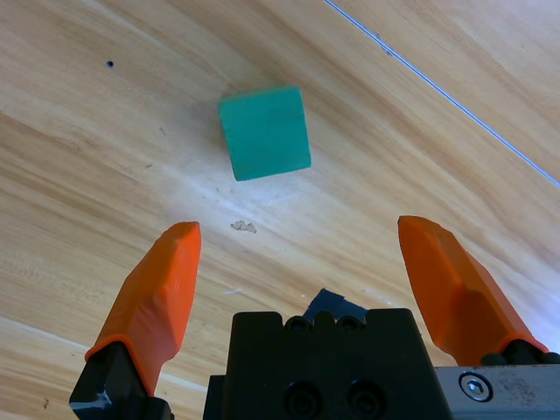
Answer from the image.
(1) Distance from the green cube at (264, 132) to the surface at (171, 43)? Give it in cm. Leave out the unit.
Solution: 7.5
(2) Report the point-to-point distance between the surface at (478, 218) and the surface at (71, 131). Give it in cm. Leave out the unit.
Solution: 27.3
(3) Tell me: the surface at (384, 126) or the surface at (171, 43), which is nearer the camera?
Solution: surface at (171, 43)
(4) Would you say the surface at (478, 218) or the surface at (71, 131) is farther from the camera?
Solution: surface at (478, 218)
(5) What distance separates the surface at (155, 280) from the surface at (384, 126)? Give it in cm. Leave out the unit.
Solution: 16.8
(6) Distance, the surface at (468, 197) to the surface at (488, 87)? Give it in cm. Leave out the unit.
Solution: 7.3
